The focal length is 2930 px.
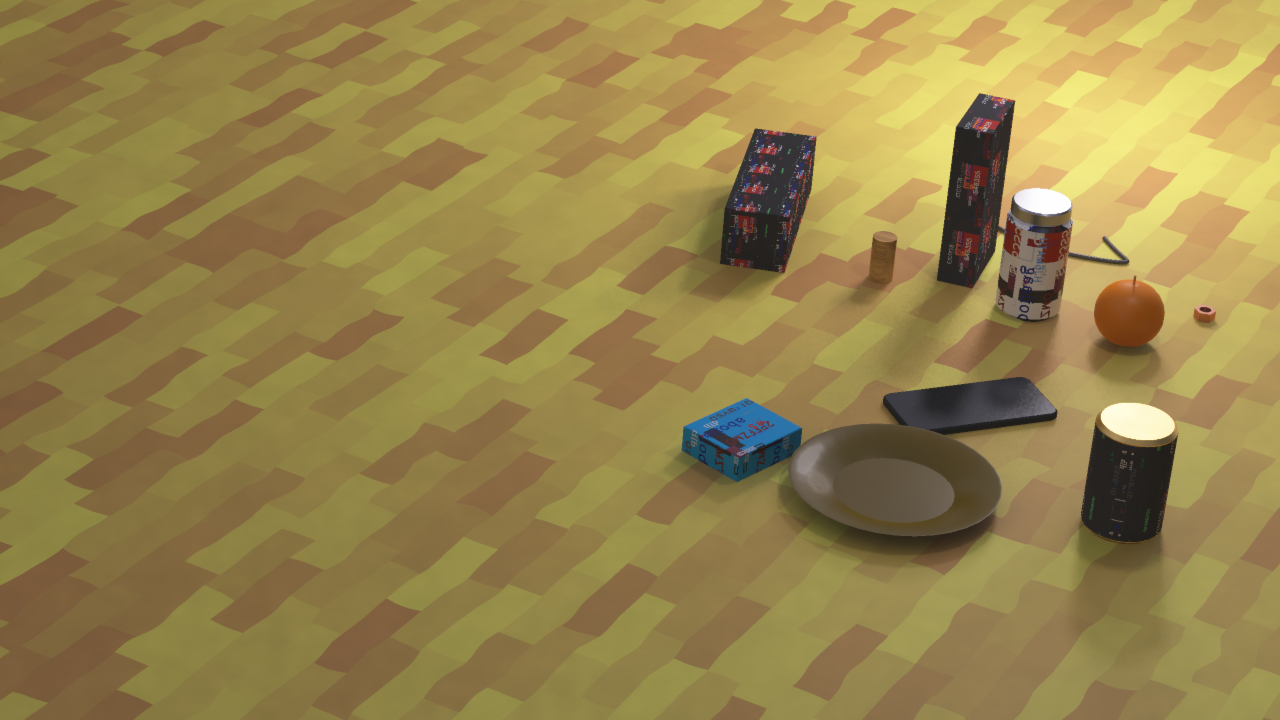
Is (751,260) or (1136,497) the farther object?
(751,260)

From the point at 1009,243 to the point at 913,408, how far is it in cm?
25.6

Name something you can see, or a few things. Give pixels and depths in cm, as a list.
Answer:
- jar (1034,255): 297.4 cm
- nut (1204,313): 303.5 cm

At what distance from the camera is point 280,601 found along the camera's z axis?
249.1cm

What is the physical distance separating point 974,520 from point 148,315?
0.86 metres

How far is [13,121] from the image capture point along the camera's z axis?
328.9 cm

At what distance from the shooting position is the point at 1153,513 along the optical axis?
2.64 m

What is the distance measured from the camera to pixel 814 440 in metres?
2.75

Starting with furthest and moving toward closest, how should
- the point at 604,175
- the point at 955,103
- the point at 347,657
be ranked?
the point at 955,103, the point at 604,175, the point at 347,657

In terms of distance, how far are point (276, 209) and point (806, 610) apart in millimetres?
893

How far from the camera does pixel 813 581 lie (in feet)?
8.43

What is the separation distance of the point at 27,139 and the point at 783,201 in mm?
852

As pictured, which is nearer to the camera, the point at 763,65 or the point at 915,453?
the point at 915,453

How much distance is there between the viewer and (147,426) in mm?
2729

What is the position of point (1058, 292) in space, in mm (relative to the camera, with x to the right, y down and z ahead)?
(430, -69, 3008)

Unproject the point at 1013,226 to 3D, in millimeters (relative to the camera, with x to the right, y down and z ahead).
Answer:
(380, -136, 2976)

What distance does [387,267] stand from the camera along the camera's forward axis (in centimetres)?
303.6

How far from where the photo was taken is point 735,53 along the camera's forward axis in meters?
3.58
